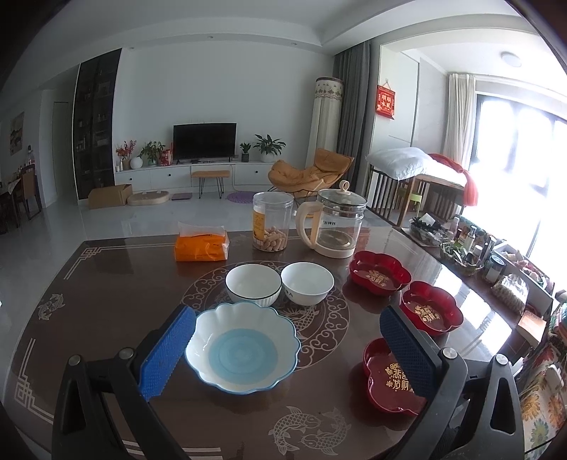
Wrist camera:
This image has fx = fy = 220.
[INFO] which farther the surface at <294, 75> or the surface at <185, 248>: the surface at <294, 75>
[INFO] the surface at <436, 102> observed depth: 2.23 meters
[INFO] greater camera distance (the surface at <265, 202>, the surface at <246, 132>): the surface at <246, 132>
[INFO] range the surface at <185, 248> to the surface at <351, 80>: 2.95 meters
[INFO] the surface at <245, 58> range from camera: 2.17 meters
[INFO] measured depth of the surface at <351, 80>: 2.19 meters
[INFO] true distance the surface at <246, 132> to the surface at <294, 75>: 1.13 meters
